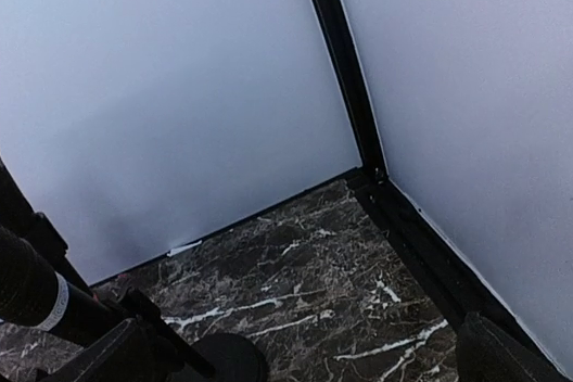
Q1. How far sideways must you move the gripper to be aligned with the mic at pixel column 13, row 284 (centimetres)? A rough figure will do. Format: JSON Positive means right.
A1. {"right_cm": -14}

Q2. Determine the axial distance between the fingertips and the mic at pixel column 13, row 284. Measure in centimetres. A rough figure will do. Format: JSON
A2. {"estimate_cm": 3}

